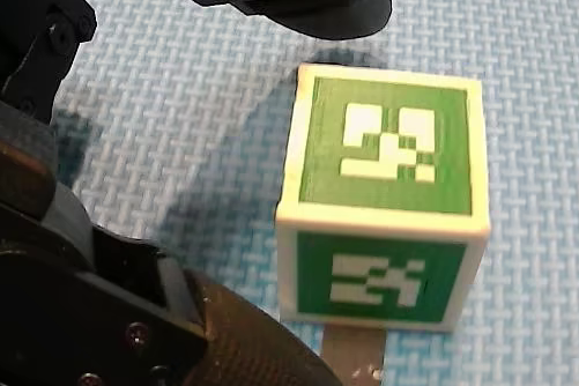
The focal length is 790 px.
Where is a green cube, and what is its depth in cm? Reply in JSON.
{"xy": [381, 215], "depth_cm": 11.7}
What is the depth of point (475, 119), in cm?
13.0
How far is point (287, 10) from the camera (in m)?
0.149
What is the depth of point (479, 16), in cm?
19.9
